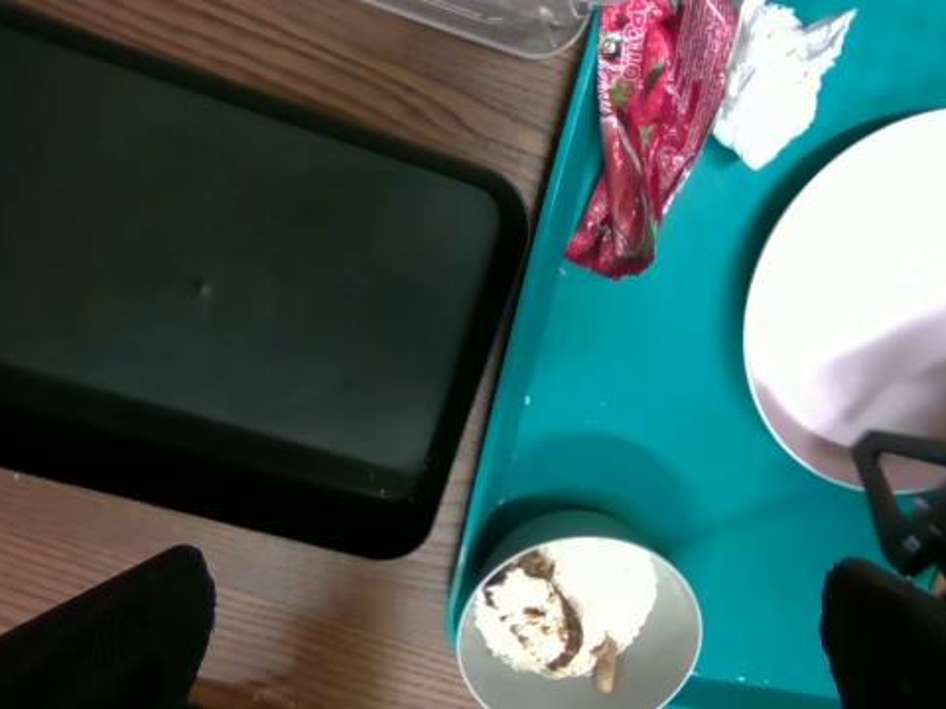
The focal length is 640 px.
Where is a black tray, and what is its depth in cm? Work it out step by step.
Location: (205, 274)
Endpoints: (117, 493), (219, 82)
Size in pixels = sqrt((219 - 117)^2 + (493 - 82)^2) = 423 px
Actual size ≈ 19.4 cm
Distance from the camera = focal length * actual size / size in pixels = 640 * 19.4 / 423 = 29.4 cm
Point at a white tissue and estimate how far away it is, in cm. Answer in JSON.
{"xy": [783, 56], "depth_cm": 25.1}
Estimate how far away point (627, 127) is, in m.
0.264
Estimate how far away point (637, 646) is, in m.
0.352
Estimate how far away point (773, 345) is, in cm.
31.1
